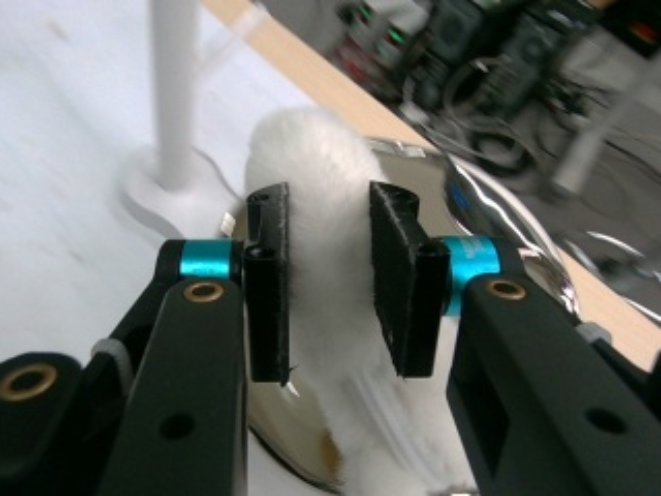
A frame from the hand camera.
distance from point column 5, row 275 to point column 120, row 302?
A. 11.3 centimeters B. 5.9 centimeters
B
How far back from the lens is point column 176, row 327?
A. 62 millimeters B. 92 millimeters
A
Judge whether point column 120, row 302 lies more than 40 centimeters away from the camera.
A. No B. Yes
A
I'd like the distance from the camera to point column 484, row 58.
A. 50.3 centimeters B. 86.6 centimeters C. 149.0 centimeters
C
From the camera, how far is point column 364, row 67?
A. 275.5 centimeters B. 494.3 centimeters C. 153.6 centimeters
C
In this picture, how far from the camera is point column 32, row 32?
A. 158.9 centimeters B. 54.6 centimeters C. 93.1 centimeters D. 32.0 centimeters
D
